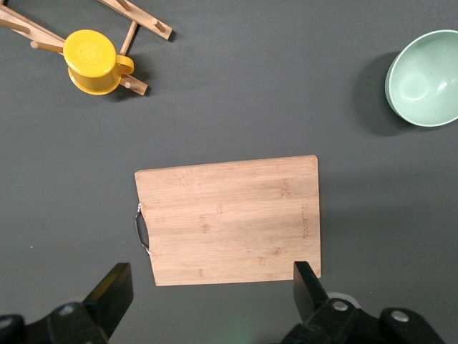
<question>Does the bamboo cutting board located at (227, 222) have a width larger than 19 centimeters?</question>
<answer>yes</answer>
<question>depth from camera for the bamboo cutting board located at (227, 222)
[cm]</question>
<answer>52.2 centimeters</answer>
